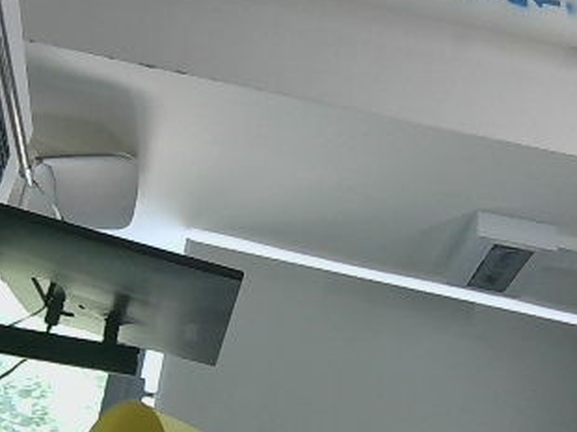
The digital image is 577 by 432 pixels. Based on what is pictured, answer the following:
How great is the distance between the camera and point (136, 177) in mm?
2502

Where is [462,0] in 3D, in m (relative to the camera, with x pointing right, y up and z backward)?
(0.463, 0.573, -2.453)

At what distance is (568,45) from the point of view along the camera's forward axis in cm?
253.2

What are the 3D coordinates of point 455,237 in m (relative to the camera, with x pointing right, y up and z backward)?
(0.514, -0.070, -2.753)

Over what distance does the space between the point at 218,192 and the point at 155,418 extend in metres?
2.301

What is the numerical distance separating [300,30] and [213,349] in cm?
139.8

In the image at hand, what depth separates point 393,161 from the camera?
2498 millimetres

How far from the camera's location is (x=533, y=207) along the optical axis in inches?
102.03

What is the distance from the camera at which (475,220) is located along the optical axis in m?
2.623

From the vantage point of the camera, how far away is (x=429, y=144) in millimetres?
2425

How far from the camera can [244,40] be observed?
7.932 feet

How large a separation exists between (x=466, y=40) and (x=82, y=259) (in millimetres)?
1795

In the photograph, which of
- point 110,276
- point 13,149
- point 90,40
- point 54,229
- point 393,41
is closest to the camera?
point 54,229

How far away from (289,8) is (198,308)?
1.586 m

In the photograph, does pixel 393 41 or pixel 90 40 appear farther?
pixel 393 41

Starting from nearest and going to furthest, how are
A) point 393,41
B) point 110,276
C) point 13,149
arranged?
point 110,276 < point 13,149 < point 393,41

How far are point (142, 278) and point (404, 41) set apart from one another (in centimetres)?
167.1

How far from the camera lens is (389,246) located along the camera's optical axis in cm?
283.5

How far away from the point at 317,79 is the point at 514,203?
693 mm

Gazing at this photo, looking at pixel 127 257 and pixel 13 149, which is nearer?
pixel 127 257

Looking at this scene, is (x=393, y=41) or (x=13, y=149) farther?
(x=393, y=41)

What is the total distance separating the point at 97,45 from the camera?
7.615 ft

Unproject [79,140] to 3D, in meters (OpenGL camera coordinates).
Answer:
(-0.626, 0.226, -2.581)
